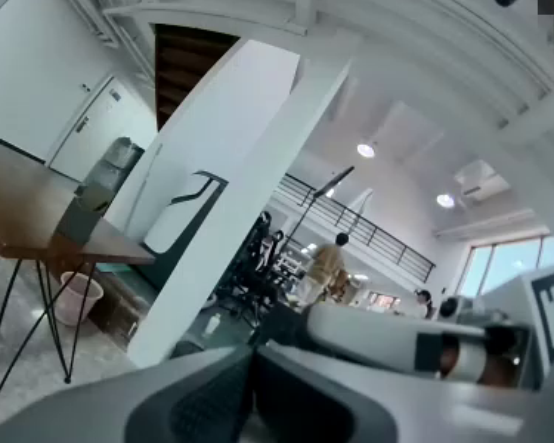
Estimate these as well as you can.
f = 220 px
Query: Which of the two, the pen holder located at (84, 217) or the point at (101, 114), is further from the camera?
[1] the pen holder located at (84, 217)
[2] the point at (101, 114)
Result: [2]
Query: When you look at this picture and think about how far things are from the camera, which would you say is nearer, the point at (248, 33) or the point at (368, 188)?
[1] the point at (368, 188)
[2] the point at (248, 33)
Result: [2]
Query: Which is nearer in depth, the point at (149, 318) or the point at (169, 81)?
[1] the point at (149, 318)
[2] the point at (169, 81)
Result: [1]
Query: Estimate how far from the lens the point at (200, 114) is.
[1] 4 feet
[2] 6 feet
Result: [2]
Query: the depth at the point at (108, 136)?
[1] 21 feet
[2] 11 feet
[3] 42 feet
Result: [2]
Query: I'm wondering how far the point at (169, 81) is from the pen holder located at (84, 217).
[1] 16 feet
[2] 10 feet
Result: [2]
